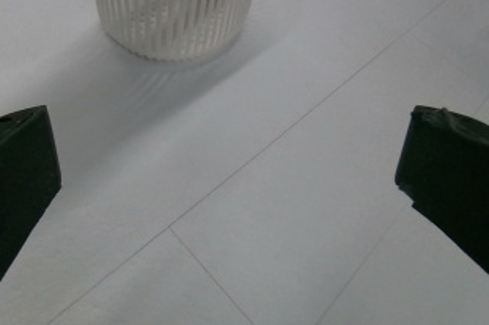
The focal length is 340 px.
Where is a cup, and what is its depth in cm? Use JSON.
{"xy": [176, 2], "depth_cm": 21.4}
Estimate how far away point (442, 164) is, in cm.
7.5
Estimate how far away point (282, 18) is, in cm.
31.2
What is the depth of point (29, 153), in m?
0.075
